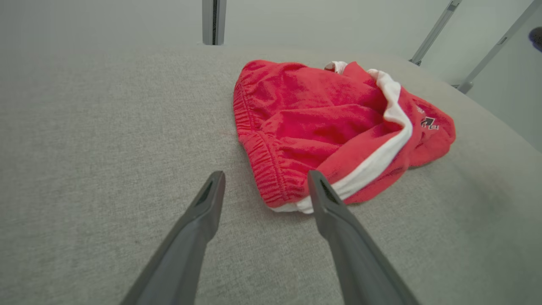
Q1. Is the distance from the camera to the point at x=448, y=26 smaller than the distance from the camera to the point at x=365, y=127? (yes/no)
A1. No.

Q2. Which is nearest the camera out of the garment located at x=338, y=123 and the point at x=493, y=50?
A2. the garment located at x=338, y=123

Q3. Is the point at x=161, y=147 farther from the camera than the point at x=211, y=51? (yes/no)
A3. No.

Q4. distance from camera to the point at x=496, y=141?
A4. The camera is 34.8 cm from the point at x=496, y=141.

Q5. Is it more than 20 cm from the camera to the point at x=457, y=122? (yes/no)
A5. Yes.

